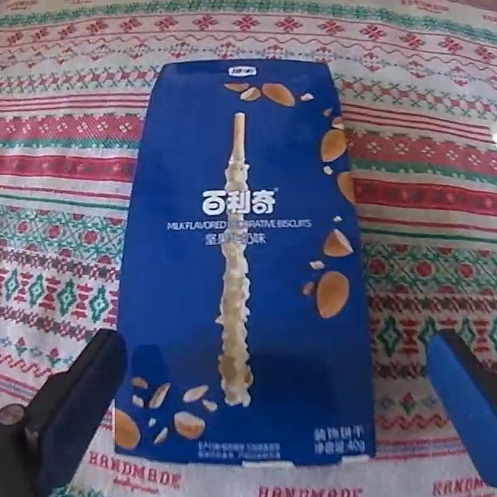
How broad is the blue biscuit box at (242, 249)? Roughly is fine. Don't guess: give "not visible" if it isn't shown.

approximately 9 cm

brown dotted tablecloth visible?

nope

